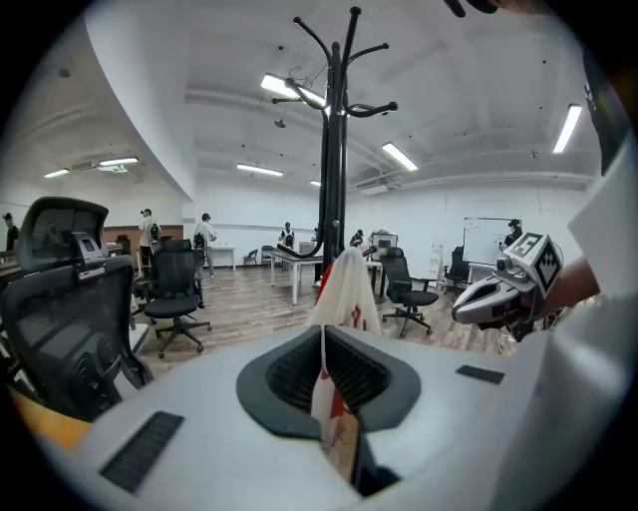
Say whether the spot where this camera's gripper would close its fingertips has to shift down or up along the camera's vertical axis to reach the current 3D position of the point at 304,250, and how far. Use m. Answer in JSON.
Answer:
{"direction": "up", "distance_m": 0.142}

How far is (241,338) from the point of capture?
1.38 metres

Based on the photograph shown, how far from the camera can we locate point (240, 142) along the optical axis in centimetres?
288.9

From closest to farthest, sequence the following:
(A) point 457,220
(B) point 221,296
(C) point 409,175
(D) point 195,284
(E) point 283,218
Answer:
(D) point 195,284 < (B) point 221,296 < (A) point 457,220 < (C) point 409,175 < (E) point 283,218

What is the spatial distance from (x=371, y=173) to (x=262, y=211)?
150.15 inches

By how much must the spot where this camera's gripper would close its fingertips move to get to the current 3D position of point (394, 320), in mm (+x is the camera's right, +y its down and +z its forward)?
(1059, 881, 1780)

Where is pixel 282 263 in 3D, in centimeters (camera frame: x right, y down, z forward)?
(-128.0, 32.6, 522.5)

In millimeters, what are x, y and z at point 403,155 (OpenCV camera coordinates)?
(1619, -1912, 2341)

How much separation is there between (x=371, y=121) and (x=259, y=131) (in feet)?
7.86

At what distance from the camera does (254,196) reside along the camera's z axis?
4.57 metres

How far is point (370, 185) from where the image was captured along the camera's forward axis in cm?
448.9

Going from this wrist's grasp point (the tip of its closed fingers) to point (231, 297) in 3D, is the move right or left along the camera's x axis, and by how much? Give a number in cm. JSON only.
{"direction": "left", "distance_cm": 152.9}

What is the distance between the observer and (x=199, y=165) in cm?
324.6

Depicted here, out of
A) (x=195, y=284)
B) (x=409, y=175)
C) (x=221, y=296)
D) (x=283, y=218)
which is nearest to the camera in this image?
(x=195, y=284)

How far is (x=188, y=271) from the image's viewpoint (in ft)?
4.52

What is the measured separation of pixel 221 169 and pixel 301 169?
244.4cm

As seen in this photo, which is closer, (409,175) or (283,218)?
(409,175)

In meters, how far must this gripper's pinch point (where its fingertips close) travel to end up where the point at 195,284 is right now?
1.90

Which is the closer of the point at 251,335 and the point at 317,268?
the point at 251,335

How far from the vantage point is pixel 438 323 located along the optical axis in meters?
1.70

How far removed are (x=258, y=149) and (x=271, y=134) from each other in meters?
0.69

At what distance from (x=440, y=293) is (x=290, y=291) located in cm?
335.9

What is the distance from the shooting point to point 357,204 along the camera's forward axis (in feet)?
18.84

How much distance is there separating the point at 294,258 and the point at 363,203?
14.100 ft

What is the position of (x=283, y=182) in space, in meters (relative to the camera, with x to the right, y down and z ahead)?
(-1.249, -2.592, 4.966)

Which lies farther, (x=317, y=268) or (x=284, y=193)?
(x=284, y=193)

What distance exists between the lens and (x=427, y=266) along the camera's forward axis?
3616 millimetres
